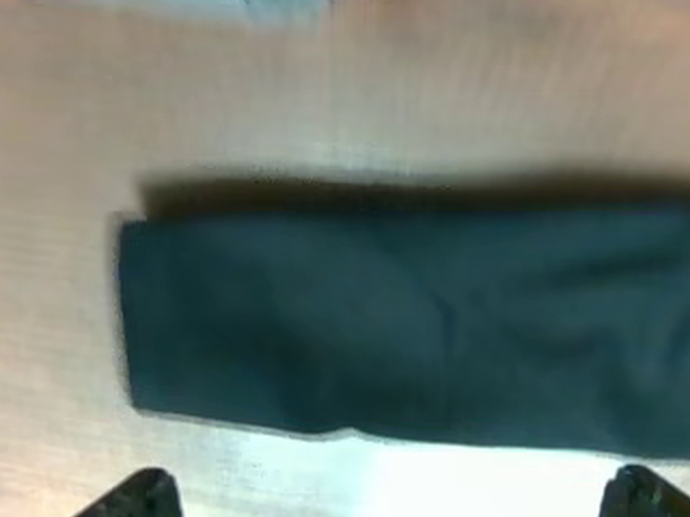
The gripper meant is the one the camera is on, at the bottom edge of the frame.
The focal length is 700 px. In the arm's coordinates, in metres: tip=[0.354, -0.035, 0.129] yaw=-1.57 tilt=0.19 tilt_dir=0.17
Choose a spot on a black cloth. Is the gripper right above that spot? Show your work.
Black cloth: at (663, 330)
Where the gripper would land: (405, 248)
Gap right in the image ≈ 0.085 m
Gap up in the image ≈ -0.026 m
Image right, in the arm's axes = (cos(yaw), sin(yaw)) = (cos(-1.57), sin(-1.57)) = (0.001, -1.000)
Image up, in the arm's axes = (-sin(yaw), cos(yaw)) = (1.000, 0.001)
Move = gap right * image right + gap up * image up = 0.085 * (0.001, -1.000) + (-0.026) * (1.000, 0.001) = (-0.026, -0.085) m
New position = tip + move = (0.354, -0.035) + (-0.026, -0.085) = (0.328, -0.120) m
Distance to move = sqrt((-0.026)^2 + (-0.085)^2) = 0.089 m
Lined up (within 0.02 m)? 0.089 >= 0.02, so no
